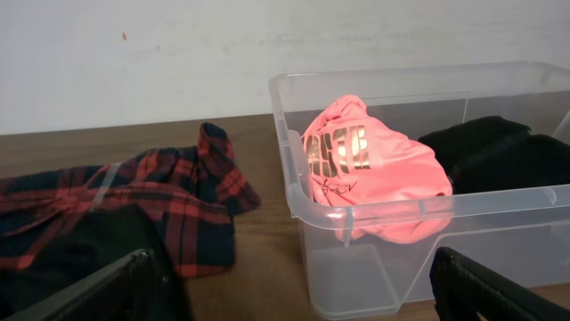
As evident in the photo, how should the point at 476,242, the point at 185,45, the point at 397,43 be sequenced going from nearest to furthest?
the point at 476,242
the point at 185,45
the point at 397,43

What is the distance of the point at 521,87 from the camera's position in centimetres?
40.7

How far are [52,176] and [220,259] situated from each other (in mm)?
254

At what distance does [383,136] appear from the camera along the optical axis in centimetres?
36.1

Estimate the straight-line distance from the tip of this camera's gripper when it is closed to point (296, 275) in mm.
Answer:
207

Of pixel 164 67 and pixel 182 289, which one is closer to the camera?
pixel 182 289

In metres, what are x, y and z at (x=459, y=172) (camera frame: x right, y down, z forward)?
(0.211, 0.014, 0.352)

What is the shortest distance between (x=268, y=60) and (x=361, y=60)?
0.190 meters

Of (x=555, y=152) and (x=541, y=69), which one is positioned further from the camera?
(x=541, y=69)

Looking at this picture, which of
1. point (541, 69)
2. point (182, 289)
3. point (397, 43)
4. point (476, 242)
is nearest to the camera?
point (476, 242)

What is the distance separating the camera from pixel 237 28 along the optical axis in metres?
0.538

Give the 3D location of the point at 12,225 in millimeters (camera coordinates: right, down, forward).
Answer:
(-287, 67, 299)

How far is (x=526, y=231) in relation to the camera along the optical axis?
0.204m

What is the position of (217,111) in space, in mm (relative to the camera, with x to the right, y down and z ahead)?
(-148, -104, 613)

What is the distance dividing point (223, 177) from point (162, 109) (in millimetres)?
306

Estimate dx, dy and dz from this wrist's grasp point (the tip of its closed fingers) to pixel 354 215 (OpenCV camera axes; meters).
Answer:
(0.040, -0.002, 0.072)

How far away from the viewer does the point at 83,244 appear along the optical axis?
244 millimetres

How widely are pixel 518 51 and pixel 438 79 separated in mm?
392

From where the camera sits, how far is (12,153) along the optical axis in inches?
20.05

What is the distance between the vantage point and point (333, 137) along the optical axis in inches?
14.52

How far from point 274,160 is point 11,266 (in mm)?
328

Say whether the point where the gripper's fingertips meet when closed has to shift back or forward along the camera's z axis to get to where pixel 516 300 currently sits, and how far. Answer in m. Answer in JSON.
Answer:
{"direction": "back", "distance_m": 0.033}

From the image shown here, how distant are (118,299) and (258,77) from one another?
55.0cm

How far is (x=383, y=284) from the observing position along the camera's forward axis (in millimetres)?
229

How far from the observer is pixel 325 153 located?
0.359 meters

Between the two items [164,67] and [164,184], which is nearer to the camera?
[164,184]

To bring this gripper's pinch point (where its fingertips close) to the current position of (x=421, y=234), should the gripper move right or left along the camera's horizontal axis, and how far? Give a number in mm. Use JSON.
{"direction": "right", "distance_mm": 88}
